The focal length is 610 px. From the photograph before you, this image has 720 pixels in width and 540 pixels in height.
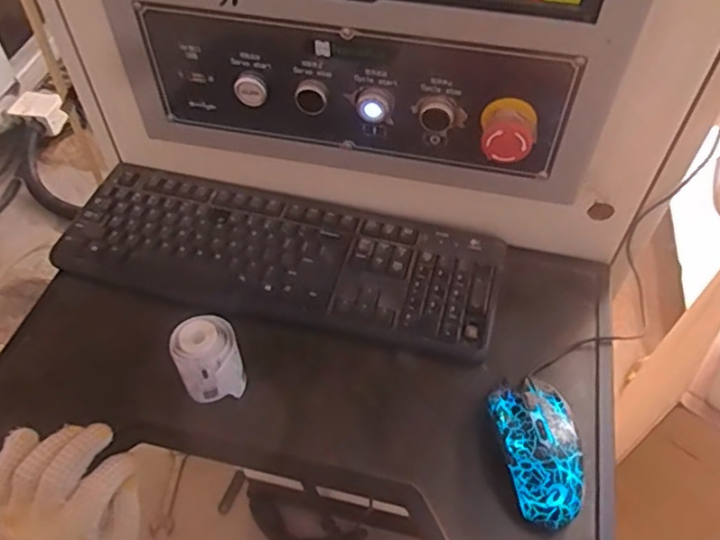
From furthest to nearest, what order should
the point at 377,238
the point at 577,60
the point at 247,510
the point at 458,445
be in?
the point at 247,510 > the point at 377,238 > the point at 458,445 > the point at 577,60

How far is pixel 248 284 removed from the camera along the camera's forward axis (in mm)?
591

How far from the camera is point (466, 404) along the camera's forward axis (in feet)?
1.75

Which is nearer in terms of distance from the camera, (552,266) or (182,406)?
(182,406)

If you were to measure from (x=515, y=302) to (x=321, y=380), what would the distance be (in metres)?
0.21

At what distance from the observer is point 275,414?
53.2cm

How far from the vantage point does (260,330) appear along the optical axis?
56.8 cm

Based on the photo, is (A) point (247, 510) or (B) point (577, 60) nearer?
(B) point (577, 60)

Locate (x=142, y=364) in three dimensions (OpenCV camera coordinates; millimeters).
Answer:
(-195, 84, 548)

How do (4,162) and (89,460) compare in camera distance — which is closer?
(89,460)

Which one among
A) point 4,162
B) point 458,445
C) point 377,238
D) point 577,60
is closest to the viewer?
point 577,60

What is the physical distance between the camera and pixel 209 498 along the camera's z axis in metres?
1.54

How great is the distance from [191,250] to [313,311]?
144 millimetres

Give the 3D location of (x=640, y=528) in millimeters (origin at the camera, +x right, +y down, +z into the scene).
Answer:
(382, 353, 839)

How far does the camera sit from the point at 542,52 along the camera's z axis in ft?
1.52

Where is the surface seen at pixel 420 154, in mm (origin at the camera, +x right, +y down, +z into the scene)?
(56, -107, 573)

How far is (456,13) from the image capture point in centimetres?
46.4

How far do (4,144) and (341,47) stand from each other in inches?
81.37

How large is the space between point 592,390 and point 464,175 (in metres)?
0.23

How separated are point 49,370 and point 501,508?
0.40 meters

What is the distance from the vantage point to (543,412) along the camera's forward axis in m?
0.49

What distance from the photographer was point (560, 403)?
1.681ft

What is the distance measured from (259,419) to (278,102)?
28.0cm
